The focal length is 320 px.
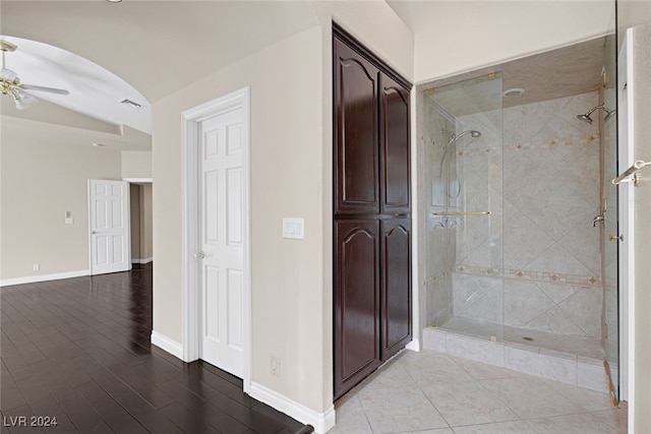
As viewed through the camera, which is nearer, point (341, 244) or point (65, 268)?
point (341, 244)

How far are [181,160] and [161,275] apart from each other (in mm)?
1118

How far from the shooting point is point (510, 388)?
2262 mm

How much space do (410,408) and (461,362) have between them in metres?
0.87

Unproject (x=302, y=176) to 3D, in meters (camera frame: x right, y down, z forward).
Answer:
(-0.14, -0.24, 1.91)

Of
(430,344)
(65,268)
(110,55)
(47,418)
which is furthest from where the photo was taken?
(65,268)

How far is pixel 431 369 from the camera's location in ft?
8.41

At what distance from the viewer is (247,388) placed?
7.22ft

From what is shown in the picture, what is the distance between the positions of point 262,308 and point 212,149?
1.39 metres

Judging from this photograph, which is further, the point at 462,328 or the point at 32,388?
the point at 462,328

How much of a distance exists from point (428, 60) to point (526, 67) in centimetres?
77

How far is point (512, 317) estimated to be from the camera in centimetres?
336

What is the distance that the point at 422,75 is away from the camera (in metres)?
2.87

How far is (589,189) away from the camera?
314 centimetres

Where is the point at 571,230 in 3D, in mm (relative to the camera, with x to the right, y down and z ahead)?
(2455, 132, 3223)

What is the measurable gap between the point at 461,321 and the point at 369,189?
174 centimetres

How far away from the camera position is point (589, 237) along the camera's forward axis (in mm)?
3141

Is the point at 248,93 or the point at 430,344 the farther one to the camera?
the point at 430,344

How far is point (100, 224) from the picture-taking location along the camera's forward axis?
681cm

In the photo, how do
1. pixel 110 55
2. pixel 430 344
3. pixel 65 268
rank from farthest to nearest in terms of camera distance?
pixel 65 268, pixel 430 344, pixel 110 55

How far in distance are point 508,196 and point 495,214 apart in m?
0.49

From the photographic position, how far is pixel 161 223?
301cm

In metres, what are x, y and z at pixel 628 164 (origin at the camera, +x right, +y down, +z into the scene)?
(1.41, -0.25, 1.51)
